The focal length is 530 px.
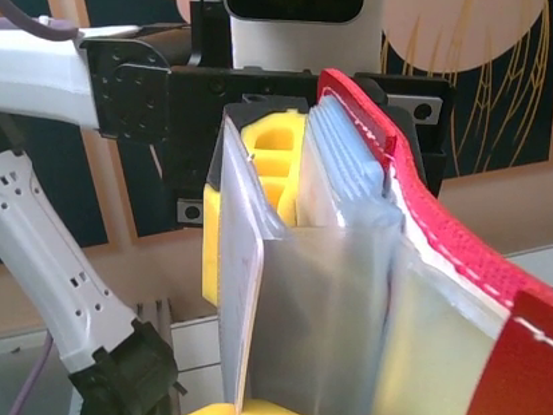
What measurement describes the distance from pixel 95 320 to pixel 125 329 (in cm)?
3.0

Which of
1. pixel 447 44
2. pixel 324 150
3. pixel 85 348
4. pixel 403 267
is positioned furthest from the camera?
pixel 447 44

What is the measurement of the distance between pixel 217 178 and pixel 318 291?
65 mm

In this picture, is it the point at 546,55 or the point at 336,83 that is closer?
the point at 336,83

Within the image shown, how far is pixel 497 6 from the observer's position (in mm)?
784

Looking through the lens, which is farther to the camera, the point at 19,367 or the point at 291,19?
the point at 19,367

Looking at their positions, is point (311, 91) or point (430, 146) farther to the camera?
point (430, 146)

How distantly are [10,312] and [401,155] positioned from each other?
795 mm

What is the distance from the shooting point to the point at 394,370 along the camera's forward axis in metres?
0.08

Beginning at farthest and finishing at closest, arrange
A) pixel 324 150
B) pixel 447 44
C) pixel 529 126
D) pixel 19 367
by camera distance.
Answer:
pixel 529 126 > pixel 447 44 > pixel 19 367 > pixel 324 150

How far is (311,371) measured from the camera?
0.285 ft

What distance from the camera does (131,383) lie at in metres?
0.44

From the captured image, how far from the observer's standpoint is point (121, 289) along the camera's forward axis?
79.0 centimetres

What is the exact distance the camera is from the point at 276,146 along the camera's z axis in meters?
0.15

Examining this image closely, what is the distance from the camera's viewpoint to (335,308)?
0.270 ft

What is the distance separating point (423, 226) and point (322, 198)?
1.13 inches

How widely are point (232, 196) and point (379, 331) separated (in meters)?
0.04

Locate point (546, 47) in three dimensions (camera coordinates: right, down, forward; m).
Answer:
(0.392, -0.232, 0.823)

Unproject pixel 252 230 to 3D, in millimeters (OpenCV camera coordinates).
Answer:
(-4, 4, 82)

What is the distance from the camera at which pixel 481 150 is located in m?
0.86

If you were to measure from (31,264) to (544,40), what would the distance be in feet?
2.52

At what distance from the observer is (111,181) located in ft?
2.39

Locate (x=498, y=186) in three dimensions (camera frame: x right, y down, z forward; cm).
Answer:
(35.4, -3.2, 88.7)
